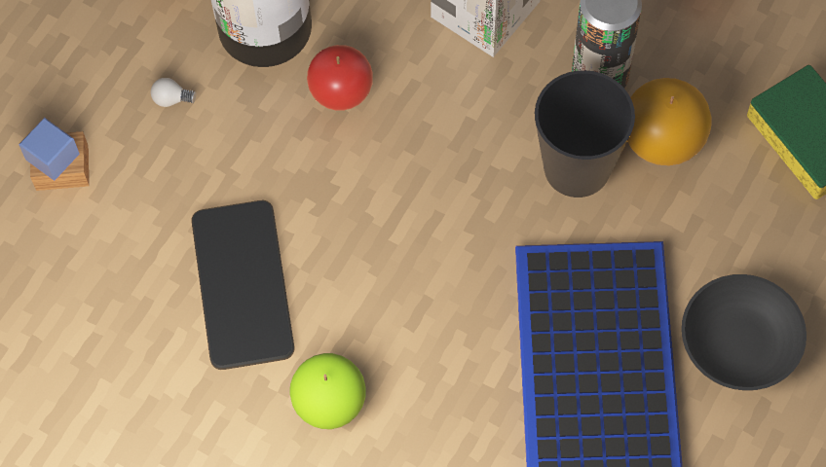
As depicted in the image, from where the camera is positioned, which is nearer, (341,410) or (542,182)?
(341,410)

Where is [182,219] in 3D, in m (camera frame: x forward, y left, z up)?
(1.748, 0.206, 0.013)

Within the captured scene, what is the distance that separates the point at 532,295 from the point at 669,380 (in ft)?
0.457

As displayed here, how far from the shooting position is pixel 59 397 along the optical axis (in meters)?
1.682

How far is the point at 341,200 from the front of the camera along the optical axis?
1.753 m

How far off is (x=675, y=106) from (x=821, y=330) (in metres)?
0.232

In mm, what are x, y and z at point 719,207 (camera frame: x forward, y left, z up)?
(1744, -274, 23)

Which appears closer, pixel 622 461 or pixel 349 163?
pixel 622 461

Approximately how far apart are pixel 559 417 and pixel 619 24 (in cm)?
33.9

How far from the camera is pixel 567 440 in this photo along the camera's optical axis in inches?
64.63

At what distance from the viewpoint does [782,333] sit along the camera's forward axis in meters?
1.686

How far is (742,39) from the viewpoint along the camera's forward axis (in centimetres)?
181.3

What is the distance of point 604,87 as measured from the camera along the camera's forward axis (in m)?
1.691

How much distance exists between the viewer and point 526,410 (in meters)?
1.656

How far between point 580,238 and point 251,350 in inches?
12.09

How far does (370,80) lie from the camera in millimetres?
1763

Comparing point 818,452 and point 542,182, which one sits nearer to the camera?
point 818,452
